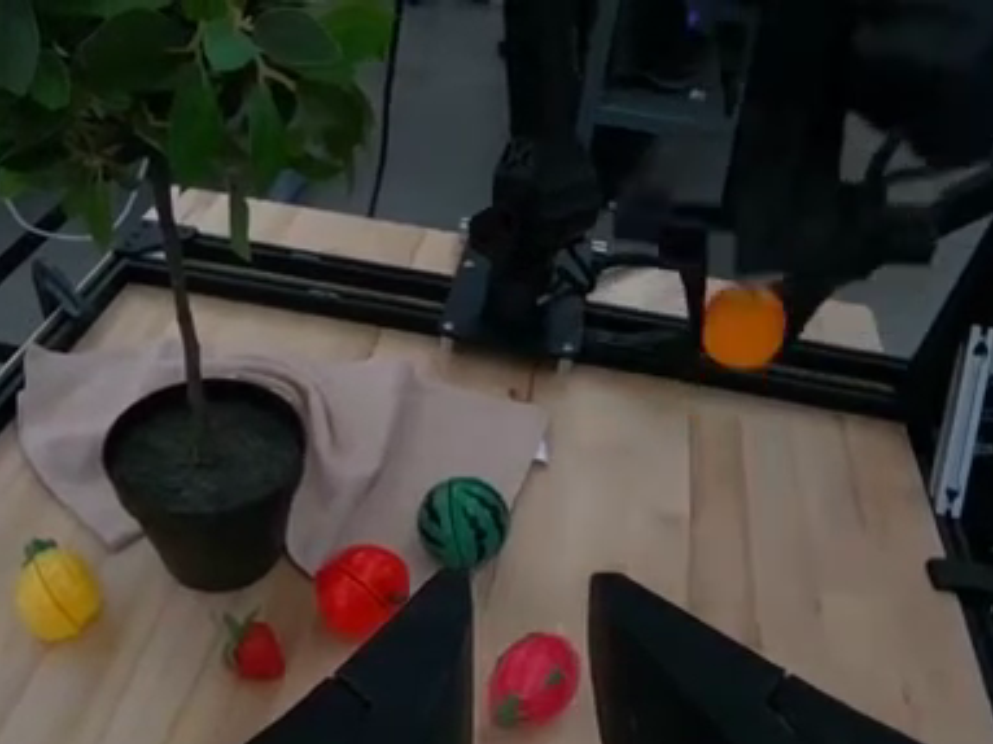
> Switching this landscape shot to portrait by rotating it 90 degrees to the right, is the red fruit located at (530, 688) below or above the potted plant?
below
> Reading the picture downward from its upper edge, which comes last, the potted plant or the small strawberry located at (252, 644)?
the small strawberry
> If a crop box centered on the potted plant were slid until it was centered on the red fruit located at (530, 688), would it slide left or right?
right
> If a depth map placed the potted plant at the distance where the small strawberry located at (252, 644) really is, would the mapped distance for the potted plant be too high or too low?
too high
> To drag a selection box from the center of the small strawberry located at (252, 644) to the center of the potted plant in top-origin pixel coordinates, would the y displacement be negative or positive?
negative
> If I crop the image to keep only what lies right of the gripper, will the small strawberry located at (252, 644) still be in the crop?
no
